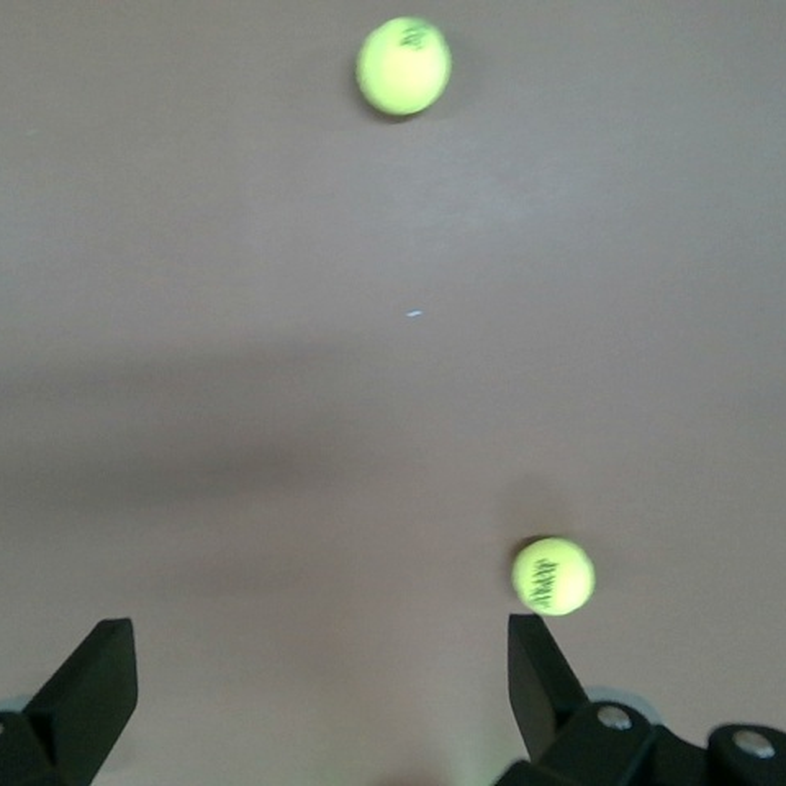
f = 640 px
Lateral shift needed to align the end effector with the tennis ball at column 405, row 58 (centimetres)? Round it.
right by 4 cm

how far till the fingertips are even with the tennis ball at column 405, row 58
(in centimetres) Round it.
34 cm

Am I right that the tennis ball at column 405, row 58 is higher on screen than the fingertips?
yes

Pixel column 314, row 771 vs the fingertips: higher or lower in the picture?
lower

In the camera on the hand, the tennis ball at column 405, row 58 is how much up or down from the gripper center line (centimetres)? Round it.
up by 28 cm

